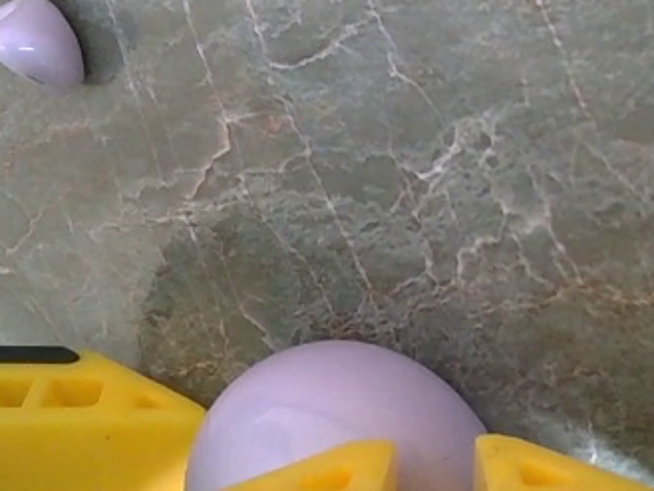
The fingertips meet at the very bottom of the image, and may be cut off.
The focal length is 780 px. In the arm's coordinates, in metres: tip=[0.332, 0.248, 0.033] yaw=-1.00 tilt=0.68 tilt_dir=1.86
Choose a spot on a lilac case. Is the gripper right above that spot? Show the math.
Lilac case: at (328, 396)
Spot straight below the gripper: (455, 456)
Offset right in the picture ~ -0.018 m
Offset up in the picture ~ 0.003 m
Picture right, in the arm's axes = (cos(yaw), sin(yaw)) = (cos(-1.00), sin(-1.00)) = (0.540, -0.841)
Picture up, in the arm's axes = (-sin(yaw), cos(yaw)) = (0.841, 0.540)
Move = offset right * picture right + offset up * picture up = -0.018 * (0.540, -0.841) + 0.003 * (0.841, 0.540) = (-0.007, 0.017) m
Goal = tip + move = (0.332, 0.248) + (-0.007, 0.017) = (0.325, 0.265) m
Distance to move = sqrt((-0.007)**2 + 0.017**2) = 0.018 m
Lined up (within 0.02 m)? 0.018 < 0.02, so yes
